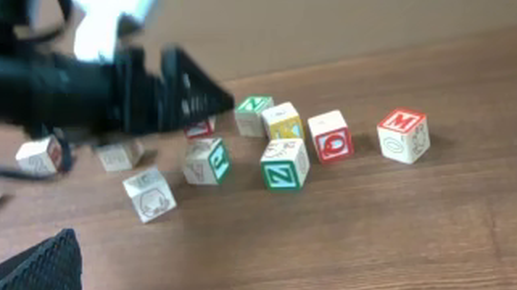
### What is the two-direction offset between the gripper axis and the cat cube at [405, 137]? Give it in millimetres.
right 56 millimetres and down 150 millimetres

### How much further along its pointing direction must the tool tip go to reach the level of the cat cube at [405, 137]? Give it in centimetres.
28.8 centimetres

